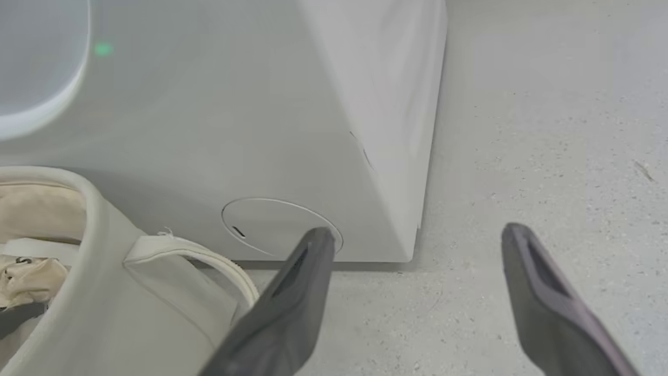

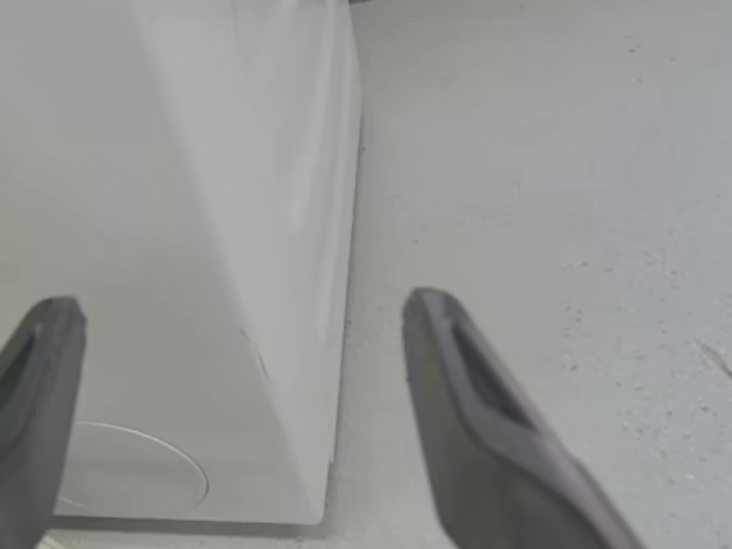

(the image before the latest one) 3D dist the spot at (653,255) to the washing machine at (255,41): 15.0 inches
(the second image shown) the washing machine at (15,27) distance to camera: 8.9 inches
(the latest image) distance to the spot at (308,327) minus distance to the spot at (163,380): 3.1 inches
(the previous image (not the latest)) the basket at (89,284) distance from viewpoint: 11.1 inches
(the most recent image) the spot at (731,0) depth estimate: 32.2 inches
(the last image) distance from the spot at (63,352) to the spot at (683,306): 21.5 inches
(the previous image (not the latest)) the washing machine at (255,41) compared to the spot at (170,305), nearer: the washing machine at (255,41)
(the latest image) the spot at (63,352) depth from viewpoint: 3.6 inches
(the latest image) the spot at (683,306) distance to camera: 22.9 inches
